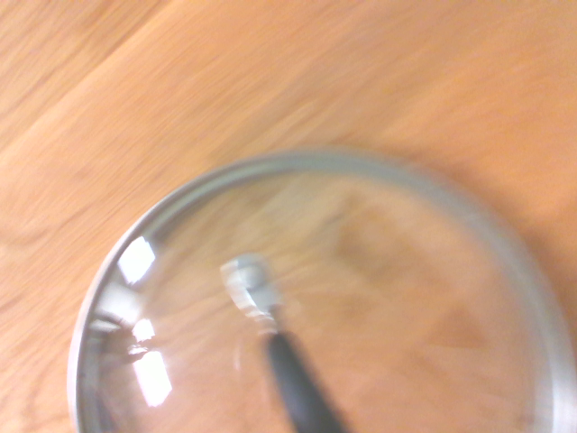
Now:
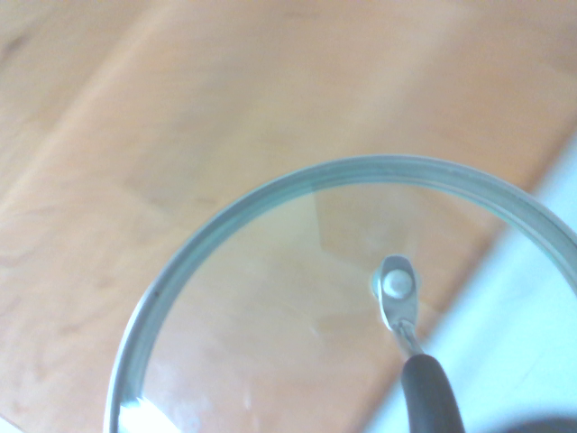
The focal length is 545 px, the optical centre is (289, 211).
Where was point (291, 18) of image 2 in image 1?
out of view
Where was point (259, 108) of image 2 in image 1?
[442, 99]
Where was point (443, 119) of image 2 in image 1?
out of view
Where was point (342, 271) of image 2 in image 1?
[509, 388]
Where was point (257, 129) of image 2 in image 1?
[430, 132]
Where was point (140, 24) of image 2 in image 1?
out of view
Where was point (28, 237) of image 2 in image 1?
[26, 219]
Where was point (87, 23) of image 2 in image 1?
out of view
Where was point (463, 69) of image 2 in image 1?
out of view
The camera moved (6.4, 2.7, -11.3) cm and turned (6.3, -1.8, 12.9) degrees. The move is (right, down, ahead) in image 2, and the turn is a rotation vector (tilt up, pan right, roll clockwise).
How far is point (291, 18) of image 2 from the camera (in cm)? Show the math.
In image 1: out of view, so can't triangulate
Depth by eye: about 29.2 cm
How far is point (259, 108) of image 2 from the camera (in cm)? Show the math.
In image 1: (442, 99)
Lens distortion: small
Without the rotation = (442, 99) rotated by (-6.3, 1.8, -12.9) degrees = (435, 126)
Parallax in x = 435 - 259 = 176 px
Pixels from centre = 435 - 289 = 146 px
Depth = (focal length * move right - pixels from centre * move ahead) / parallax = (545 * 6.4 - 146 * (-11.3)) / 176 = (3488 - (-1649.8)) / 176 = 5137.8 / 176 = 29.2 cm
